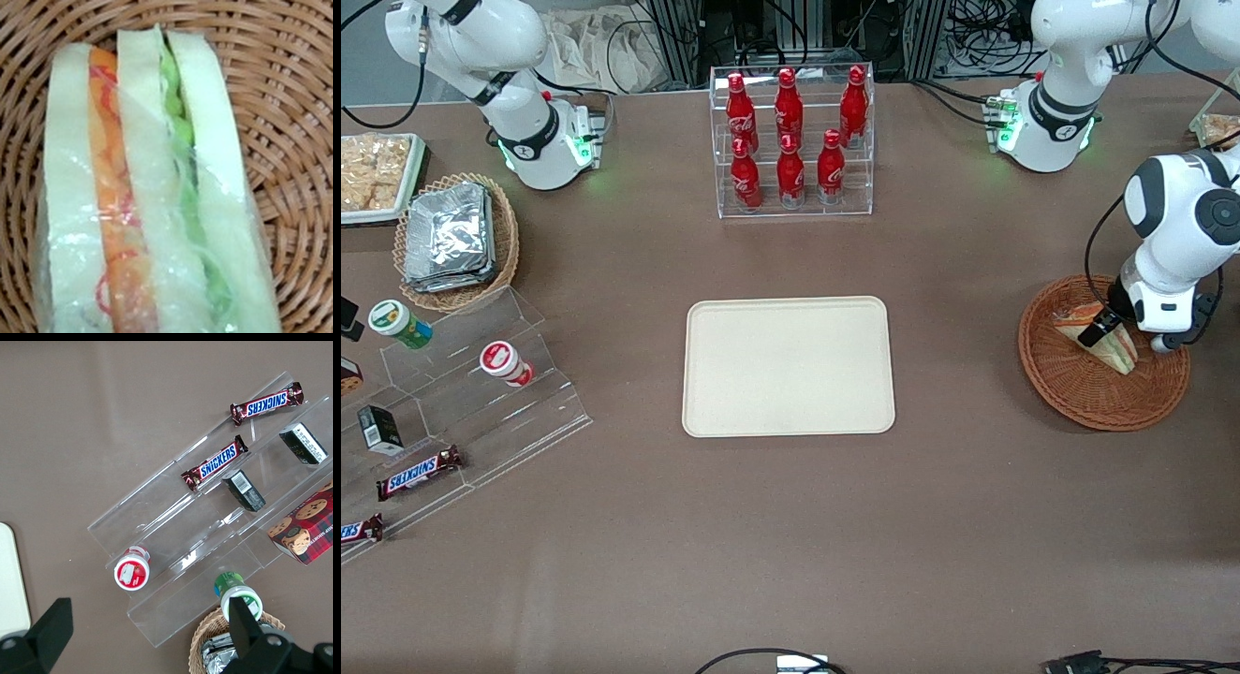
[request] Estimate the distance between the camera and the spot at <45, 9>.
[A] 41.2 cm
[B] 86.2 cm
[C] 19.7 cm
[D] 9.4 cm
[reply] C
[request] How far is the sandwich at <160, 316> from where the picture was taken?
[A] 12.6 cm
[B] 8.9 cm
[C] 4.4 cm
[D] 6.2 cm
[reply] A
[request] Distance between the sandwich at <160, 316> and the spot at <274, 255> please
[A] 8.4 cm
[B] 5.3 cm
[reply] A
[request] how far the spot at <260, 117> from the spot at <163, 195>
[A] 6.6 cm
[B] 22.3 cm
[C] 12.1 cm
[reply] A
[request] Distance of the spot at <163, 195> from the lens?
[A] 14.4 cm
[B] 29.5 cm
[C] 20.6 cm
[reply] A
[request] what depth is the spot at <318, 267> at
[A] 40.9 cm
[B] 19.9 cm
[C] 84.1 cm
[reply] B
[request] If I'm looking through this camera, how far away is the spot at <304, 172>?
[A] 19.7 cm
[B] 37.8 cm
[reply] A
